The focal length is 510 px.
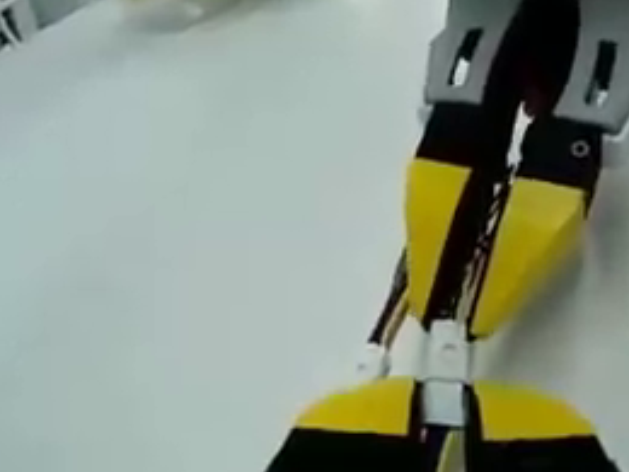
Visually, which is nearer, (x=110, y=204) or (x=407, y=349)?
(x=407, y=349)

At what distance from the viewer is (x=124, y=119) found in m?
0.418

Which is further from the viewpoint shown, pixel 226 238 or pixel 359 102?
pixel 359 102

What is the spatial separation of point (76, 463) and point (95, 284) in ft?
0.340

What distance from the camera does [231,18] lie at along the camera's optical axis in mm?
612

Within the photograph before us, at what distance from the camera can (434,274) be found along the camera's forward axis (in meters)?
0.145

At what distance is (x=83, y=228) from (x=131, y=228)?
41mm

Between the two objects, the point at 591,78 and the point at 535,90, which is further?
the point at 535,90

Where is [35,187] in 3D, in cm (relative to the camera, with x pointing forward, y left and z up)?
(35.7, 22.2, 2.6)

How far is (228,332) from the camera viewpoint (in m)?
0.211

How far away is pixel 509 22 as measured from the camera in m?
0.158

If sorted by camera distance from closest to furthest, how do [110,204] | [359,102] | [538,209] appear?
1. [538,209]
2. [110,204]
3. [359,102]

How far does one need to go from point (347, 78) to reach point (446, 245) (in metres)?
0.265

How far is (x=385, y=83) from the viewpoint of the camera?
1.185 ft

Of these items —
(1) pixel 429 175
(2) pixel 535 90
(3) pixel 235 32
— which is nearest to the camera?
(1) pixel 429 175

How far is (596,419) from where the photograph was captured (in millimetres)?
140

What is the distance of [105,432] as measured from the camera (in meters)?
0.183

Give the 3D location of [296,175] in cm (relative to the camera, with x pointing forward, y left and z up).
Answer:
(29.0, 1.1, 3.4)

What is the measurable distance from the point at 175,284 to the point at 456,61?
163mm

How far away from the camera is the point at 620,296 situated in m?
0.172

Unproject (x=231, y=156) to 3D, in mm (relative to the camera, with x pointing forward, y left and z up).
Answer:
(325, 55, 49)

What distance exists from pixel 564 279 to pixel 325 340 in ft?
0.321
